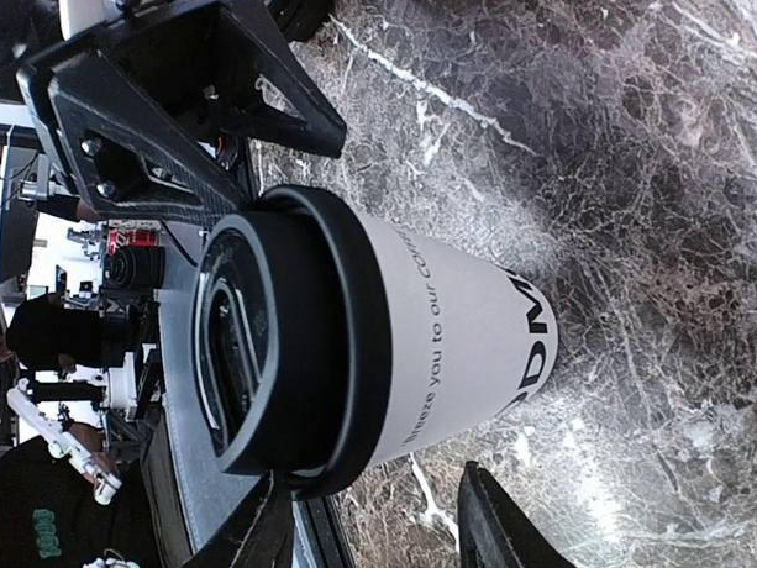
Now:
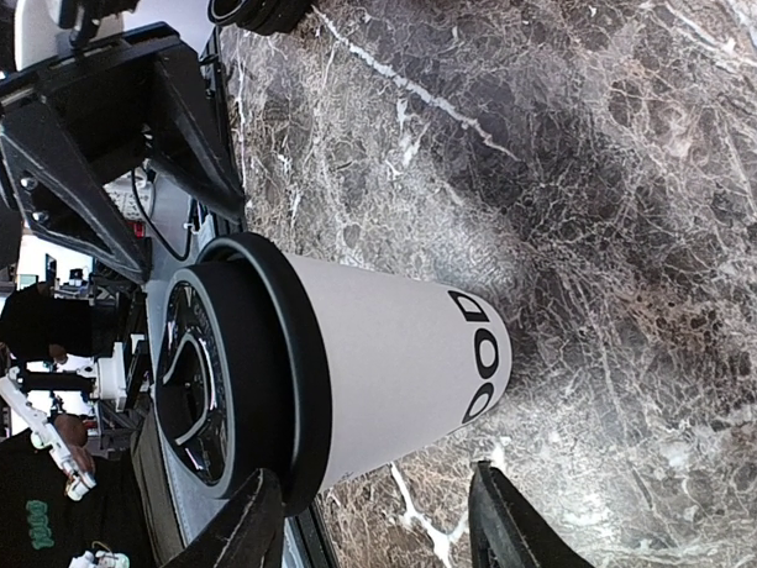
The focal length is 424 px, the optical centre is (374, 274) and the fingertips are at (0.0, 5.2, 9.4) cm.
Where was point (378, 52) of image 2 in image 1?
[397, 57]
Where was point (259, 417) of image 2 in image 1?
[304, 390]
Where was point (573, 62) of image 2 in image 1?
[587, 61]
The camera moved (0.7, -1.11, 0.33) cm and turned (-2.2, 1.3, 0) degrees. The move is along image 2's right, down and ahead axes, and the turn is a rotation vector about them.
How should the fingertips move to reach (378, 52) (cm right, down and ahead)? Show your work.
Match in image 1: (397, 57)
Lens distortion: noticeable, but triangulation still works here
With the camera's turn undone = (397, 57) rotated by (2.2, -1.3, 0) degrees = (388, 36)
Parallax in y = 36 - 52 = -16 px
Pixels from centre = 36 - 274 = -238 px
Depth = (focal length * move down - pixels from centre * move ahead) / parallax = (424 * (-1.11) - (-238) * 0.33) / (-16) = (-470.64 - (-78.54)) / (-16) = -392.1 / (-16) = 24.5 cm
Right of the camera ~ 0.2 cm
Down from the camera ~ -14.2 cm
From the fingertips = (right, down, depth) - fingertips = (0.2, -14.2, 24.5) - (0.0, 5.2, 9.4) = (0.2, -19.4, 15.1) cm
Would closing now pinch that exact spot? no
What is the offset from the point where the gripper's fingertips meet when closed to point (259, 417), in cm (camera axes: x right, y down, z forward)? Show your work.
Match in image 1: (304, 390)
Lens distortion: too large to triangulate
Estimated depth ~ 9.1 cm
Right of the camera ~ -2.6 cm
Down from the camera ~ 3.3 cm
From the fingertips = (right, down, depth) - fingertips = (-2.6, 3.3, 9.1) - (0.0, 5.2, 9.4) = (-2.6, -1.9, -0.3) cm
Would closing now pinch that exact spot? no
